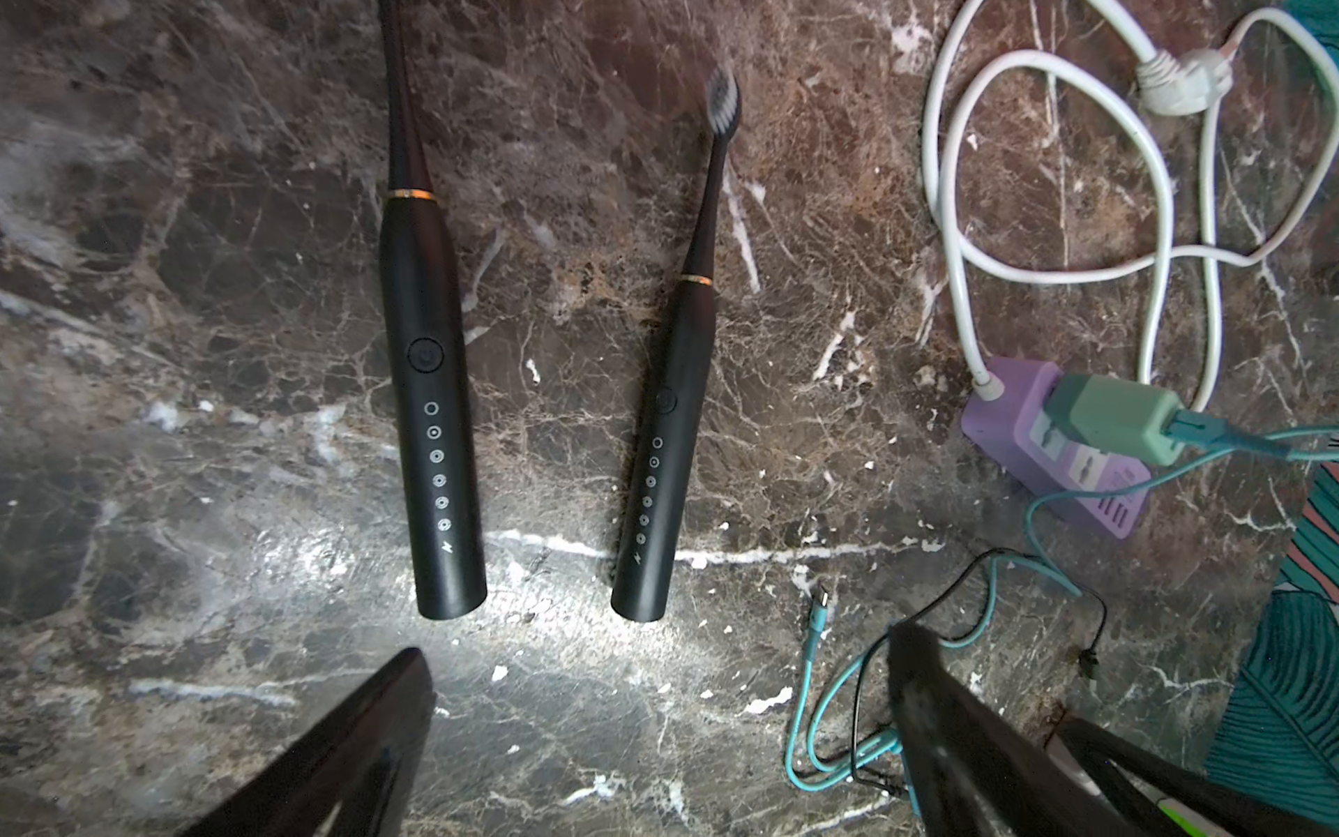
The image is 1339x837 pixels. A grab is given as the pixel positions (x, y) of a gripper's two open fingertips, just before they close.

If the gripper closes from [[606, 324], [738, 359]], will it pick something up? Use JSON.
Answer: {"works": true}

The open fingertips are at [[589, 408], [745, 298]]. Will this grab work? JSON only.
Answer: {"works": true}

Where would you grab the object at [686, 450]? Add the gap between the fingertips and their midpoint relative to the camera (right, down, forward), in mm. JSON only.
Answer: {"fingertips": [[626, 348], [716, 368]], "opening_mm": 44, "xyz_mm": [7, -19, 204]}

